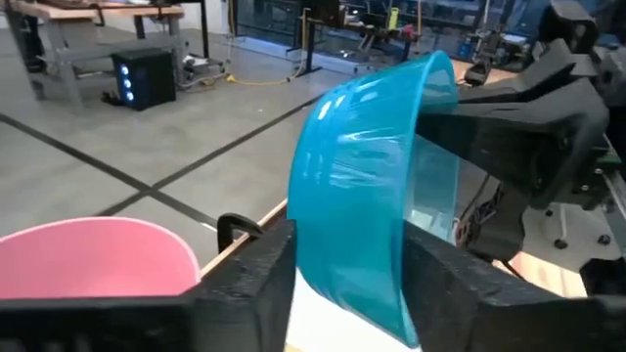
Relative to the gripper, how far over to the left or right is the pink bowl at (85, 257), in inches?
7.7 in left or so.
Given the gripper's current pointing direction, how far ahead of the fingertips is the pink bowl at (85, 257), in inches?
4.6 in.
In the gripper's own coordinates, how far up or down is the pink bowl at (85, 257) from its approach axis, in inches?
The gripper should go 3.5 in down.
